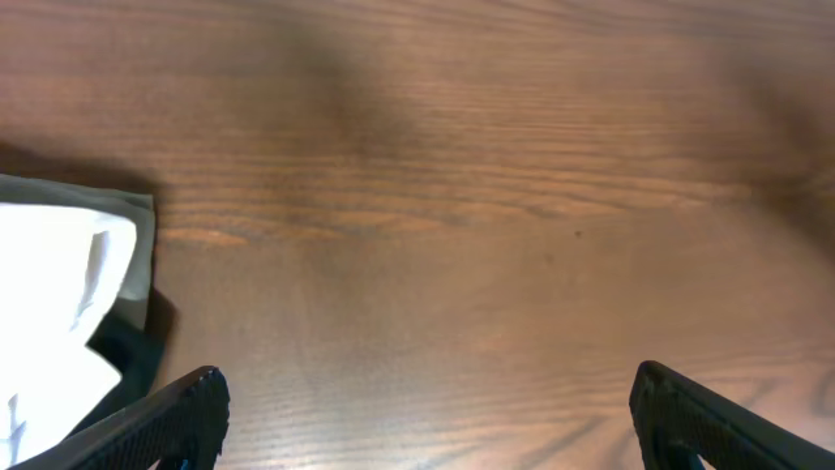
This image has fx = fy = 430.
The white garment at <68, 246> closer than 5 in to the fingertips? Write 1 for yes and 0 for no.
0
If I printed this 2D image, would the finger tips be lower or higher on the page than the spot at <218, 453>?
higher
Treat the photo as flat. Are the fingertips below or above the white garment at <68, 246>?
below
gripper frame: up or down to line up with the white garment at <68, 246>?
down
